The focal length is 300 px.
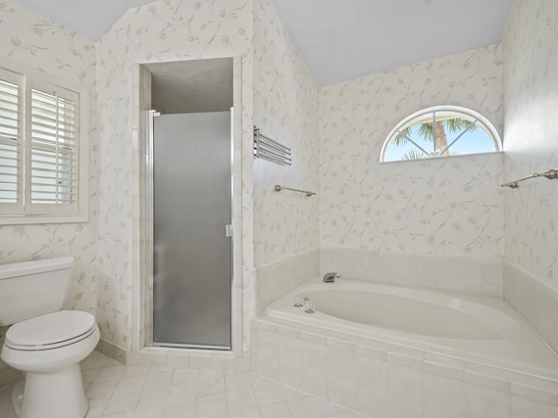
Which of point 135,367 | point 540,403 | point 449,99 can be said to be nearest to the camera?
point 540,403

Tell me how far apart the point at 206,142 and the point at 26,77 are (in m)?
1.16

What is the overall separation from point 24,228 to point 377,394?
2278 millimetres

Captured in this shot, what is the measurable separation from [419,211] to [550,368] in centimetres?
146

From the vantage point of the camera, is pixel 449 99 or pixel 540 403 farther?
pixel 449 99

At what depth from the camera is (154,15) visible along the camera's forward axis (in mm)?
2010

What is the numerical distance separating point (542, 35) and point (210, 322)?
2.56 m

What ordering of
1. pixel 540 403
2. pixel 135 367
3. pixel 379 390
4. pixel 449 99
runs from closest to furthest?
pixel 540 403 → pixel 379 390 → pixel 135 367 → pixel 449 99

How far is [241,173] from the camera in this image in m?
1.93

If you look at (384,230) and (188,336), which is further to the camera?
(384,230)

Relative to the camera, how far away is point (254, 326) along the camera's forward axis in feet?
6.17

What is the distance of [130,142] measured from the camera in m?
2.09

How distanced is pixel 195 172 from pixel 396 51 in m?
1.89

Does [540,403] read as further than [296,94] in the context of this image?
No

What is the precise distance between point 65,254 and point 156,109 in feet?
5.23

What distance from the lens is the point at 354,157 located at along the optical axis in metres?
2.82

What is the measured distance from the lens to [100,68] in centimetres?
222

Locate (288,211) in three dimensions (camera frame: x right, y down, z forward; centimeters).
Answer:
(8, 2, 239)

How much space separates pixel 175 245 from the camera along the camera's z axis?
83.9 inches

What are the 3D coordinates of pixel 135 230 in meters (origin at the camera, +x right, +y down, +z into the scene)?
(-0.99, 0.15, 2.05)

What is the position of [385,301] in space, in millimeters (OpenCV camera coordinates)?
(849, 733, 2361)

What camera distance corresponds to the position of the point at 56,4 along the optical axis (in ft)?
6.24

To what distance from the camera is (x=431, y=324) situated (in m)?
2.18
